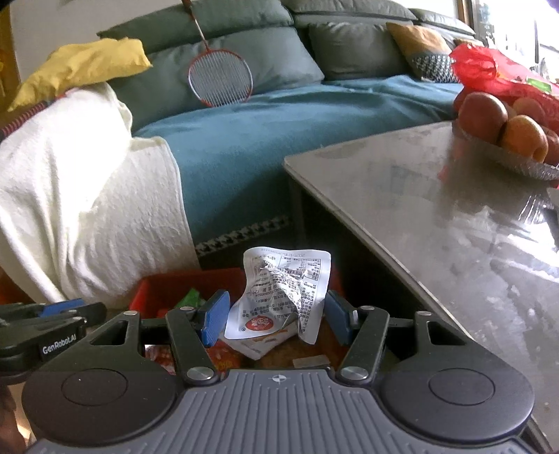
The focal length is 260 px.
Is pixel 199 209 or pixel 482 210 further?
pixel 199 209

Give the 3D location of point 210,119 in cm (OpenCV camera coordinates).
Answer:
(-18.7, -32.1, 62.9)

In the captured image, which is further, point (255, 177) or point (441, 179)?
point (255, 177)

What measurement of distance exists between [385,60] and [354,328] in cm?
133.7

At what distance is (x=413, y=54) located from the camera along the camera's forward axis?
0.909 m

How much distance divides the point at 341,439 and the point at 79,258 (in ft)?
1.410

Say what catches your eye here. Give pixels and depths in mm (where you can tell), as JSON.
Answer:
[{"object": "bin", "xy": [157, 290], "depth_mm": 394}, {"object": "fruit bowl", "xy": [507, 140]}, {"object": "crumpled white snack packet", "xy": [280, 293], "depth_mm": 140}, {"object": "grey coffee table", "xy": [437, 210], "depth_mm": 231}, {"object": "badminton racket", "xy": [220, 77], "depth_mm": 726}]

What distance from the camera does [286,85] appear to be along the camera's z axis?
0.814 metres

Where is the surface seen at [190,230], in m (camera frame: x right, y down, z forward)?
(-0.137, -0.013, 0.380)

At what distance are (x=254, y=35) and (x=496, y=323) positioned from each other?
1059mm

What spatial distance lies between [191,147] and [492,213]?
48.5cm

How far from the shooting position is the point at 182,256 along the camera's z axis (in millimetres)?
389

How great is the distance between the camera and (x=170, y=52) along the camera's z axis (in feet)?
2.208

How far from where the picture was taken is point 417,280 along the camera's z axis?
174 millimetres

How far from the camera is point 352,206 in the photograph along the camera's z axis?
0.255 m

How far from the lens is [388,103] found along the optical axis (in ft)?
1.636

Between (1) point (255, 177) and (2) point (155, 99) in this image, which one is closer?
(1) point (255, 177)

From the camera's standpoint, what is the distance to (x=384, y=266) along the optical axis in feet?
0.655
